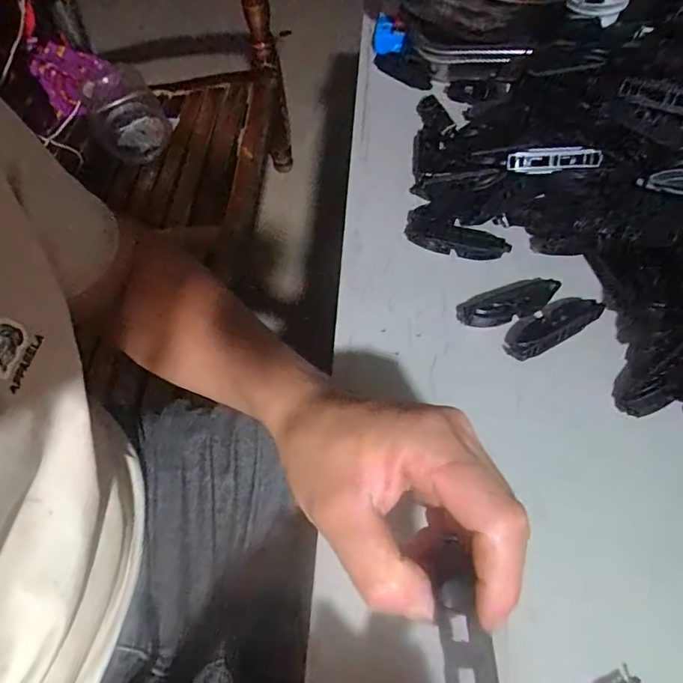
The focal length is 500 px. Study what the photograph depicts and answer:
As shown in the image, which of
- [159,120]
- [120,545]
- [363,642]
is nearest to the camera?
[363,642]

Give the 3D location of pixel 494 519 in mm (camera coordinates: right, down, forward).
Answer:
(57, 66, 187)

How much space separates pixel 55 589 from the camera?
0.950 feet

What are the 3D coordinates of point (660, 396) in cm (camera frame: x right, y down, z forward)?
(21.0, 3.6, 33.0)

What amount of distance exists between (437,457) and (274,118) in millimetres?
1179

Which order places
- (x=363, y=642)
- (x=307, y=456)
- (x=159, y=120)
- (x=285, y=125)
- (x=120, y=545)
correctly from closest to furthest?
1. (x=307, y=456)
2. (x=363, y=642)
3. (x=120, y=545)
4. (x=159, y=120)
5. (x=285, y=125)

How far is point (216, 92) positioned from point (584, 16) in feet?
2.502

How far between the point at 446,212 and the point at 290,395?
0.251 meters

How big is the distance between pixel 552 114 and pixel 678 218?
6.05 inches

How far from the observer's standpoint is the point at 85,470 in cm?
31.5

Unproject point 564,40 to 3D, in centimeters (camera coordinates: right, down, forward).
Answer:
(21.7, -29.4, 49.0)

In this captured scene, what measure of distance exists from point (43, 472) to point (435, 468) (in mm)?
239

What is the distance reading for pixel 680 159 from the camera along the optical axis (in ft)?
1.255

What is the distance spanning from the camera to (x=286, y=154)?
1.270 metres

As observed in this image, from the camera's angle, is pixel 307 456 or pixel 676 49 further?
pixel 676 49

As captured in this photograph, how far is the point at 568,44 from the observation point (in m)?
0.483

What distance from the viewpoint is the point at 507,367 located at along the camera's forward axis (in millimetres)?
371

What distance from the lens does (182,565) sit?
375mm

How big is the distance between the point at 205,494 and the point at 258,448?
0.182 feet

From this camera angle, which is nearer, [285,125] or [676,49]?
[676,49]

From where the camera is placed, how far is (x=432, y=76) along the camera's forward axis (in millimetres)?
562

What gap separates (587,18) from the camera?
50.8 cm

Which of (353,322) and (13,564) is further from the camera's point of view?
(353,322)
